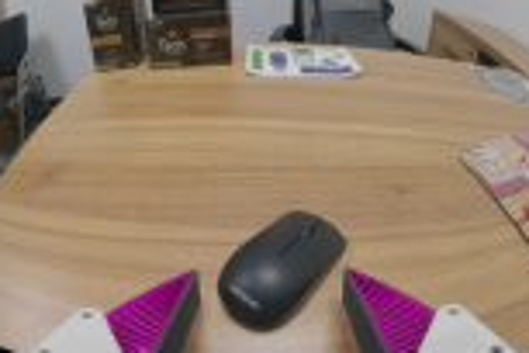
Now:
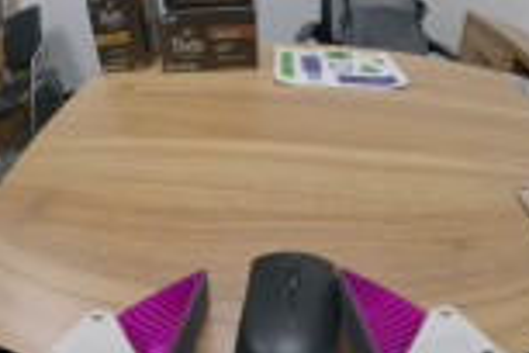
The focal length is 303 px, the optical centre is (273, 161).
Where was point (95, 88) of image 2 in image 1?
[90, 84]
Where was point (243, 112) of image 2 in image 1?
[220, 97]
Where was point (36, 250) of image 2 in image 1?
[47, 208]
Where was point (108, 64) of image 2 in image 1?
[102, 63]
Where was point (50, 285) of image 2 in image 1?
[60, 232]
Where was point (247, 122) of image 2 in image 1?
[222, 105]
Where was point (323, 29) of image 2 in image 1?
[295, 31]
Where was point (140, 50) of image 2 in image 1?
[130, 50]
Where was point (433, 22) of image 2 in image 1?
[403, 22]
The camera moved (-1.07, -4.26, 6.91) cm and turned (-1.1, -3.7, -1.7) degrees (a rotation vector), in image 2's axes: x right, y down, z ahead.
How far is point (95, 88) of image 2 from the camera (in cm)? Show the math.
Match in image 1: (90, 84)
Lens distortion: too large to triangulate
Estimated depth ~ 41.6 cm
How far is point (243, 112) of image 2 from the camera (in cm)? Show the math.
Match in image 1: (220, 97)
Lens distortion: small
With the camera's turn undone = (220, 97) rotated by (1.1, 3.7, 1.7) degrees = (242, 90)
Disparity in y = 90 - 112 = -22 px
Pixels from centre = 90 - 161 = -71 px
Depth = (focal length * move down - pixels from centre * move ahead) / disparity = (303 * (-4.26) - (-71) * 6.91) / (-22) = (-1290.78 - (-490.61)) / (-22) = -800.17 / (-22) = 36.4 cm
